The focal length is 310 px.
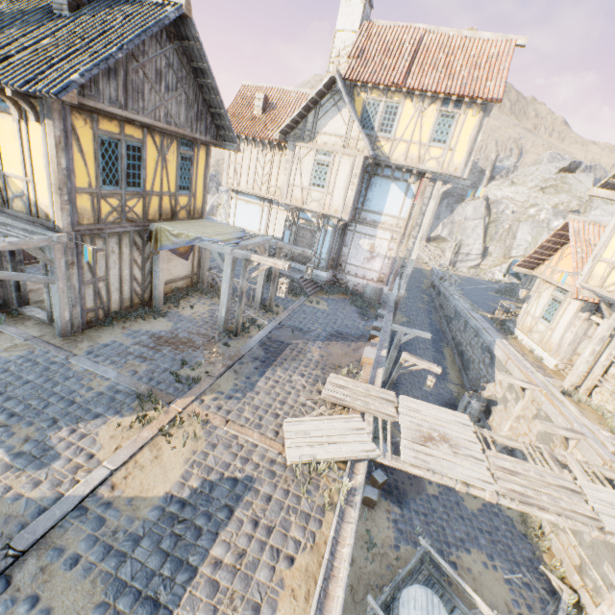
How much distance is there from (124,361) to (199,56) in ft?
29.9

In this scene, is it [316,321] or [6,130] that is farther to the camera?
[316,321]

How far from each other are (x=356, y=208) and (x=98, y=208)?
37.7 feet

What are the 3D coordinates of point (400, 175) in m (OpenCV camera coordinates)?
(4.61, -6.57, 15.29)

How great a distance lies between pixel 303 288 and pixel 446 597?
1207 centimetres

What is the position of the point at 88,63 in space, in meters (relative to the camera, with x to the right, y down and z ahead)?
(-4.59, -5.12, 6.46)

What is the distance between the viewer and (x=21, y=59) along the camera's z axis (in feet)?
22.0

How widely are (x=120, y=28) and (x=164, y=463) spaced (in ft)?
32.5

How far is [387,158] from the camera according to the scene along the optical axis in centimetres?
1467

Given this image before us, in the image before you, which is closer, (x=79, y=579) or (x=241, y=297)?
(x=79, y=579)

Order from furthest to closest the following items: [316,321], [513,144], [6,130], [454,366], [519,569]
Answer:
[513,144] > [454,366] > [316,321] > [519,569] > [6,130]

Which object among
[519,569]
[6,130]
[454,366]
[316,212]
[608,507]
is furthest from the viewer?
[454,366]

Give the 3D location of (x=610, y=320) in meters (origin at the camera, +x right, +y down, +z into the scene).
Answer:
(10.56, 0.45, 10.71)

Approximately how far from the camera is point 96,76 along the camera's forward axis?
7047 millimetres

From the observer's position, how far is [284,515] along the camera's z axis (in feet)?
17.7

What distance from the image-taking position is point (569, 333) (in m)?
13.4

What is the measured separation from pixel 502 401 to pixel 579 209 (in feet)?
133

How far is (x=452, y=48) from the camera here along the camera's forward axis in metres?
13.9

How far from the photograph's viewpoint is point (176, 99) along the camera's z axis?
30.8 ft

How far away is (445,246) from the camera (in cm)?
4766

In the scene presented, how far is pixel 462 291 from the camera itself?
24172 mm

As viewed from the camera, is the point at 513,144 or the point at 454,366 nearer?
the point at 454,366

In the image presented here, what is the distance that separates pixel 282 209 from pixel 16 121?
12.8 metres
